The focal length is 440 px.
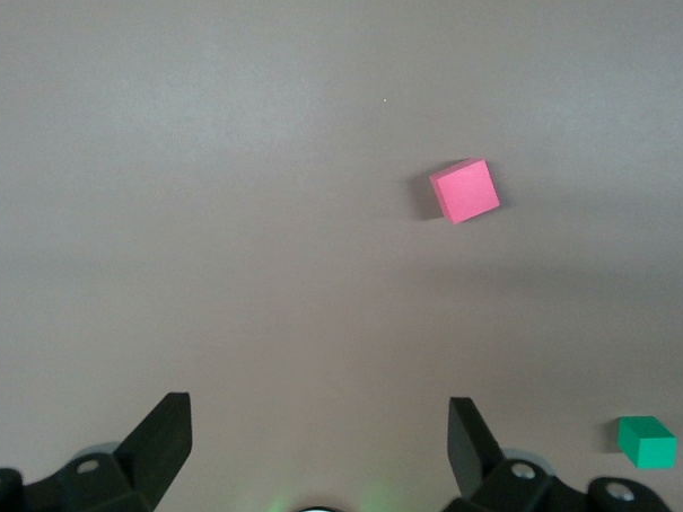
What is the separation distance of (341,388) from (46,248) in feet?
1.540

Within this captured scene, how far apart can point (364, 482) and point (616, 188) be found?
568 mm

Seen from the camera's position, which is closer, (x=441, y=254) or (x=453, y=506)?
(x=453, y=506)

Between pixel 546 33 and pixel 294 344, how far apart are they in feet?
1.717

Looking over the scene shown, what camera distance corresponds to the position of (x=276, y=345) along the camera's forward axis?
642 millimetres

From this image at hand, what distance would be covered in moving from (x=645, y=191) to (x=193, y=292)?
2.056ft

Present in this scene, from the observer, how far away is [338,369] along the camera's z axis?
64.6 cm

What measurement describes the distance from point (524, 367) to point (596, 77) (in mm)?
398

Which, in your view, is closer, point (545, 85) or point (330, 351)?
point (545, 85)

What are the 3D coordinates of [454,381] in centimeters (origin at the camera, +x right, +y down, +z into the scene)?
(16.6, 18.6, 64.1)

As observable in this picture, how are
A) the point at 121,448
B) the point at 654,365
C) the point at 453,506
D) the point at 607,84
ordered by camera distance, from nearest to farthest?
the point at 453,506 < the point at 121,448 < the point at 607,84 < the point at 654,365

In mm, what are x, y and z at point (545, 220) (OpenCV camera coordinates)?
(272, -47, 577)

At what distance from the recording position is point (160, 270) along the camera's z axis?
622mm

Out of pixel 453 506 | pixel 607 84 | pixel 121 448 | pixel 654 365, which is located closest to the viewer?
pixel 453 506

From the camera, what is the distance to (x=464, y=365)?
2.080 ft

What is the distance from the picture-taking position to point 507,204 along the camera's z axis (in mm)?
574

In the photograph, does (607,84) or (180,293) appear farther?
(180,293)

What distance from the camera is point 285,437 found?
26.72 inches

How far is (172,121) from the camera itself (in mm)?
571

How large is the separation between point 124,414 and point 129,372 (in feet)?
0.245

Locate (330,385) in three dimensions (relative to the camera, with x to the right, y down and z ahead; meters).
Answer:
(-0.017, 0.193, 0.653)

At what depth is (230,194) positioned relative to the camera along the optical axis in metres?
0.591

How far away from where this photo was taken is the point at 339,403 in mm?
659
